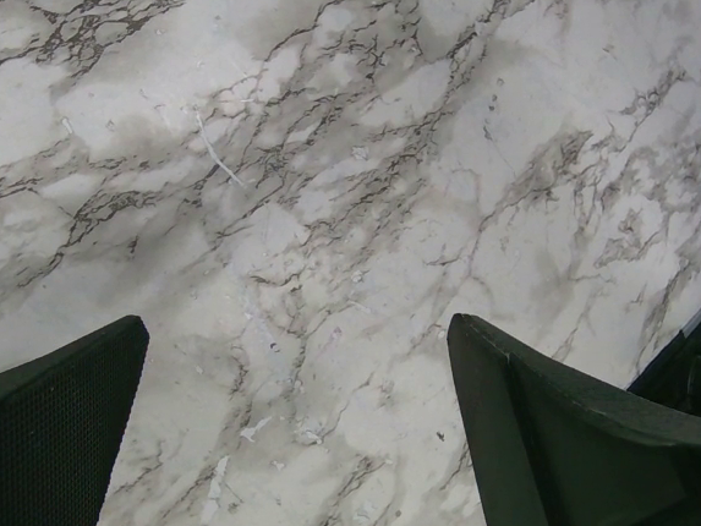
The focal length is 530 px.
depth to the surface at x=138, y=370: 5.5 inches.
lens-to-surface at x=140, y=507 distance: 9.5 inches.
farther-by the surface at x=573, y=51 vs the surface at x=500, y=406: 10.8 inches.
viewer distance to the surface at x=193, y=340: 9.8 inches.
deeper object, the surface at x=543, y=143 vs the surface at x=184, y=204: The surface at x=543, y=143.
